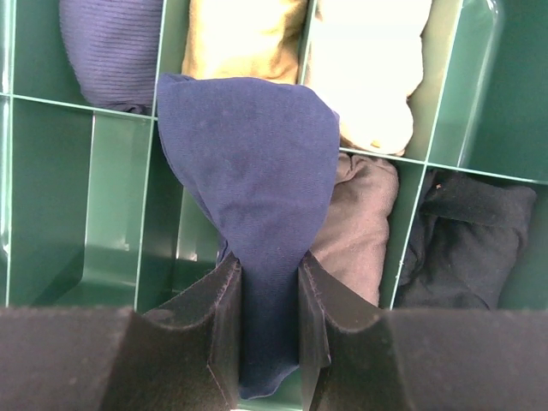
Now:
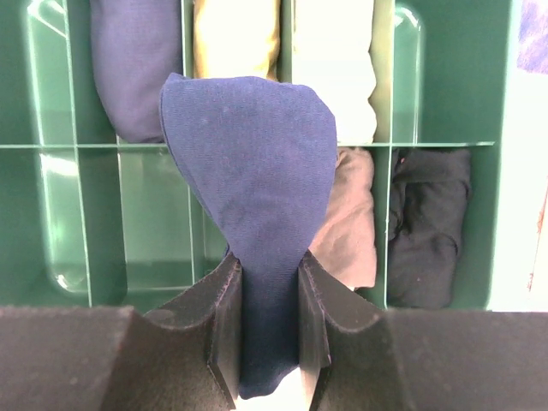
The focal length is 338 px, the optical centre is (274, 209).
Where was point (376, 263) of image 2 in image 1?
hidden
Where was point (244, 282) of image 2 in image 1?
on the gripper
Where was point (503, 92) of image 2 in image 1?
out of view
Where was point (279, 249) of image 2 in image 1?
moved
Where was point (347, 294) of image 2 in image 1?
on the gripper
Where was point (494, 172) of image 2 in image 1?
out of view
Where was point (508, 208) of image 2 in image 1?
out of view
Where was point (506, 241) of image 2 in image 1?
out of view
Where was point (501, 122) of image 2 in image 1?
out of view
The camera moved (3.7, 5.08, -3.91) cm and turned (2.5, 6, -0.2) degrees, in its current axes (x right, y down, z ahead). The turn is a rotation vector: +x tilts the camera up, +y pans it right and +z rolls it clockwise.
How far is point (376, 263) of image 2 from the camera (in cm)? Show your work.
In image 1: hidden, so can't triangulate
Depth by eye ≈ 21.4 cm
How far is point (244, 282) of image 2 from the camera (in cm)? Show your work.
In image 1: it moves with the camera, so can't triangulate
Depth by eye ≈ 9.9 cm
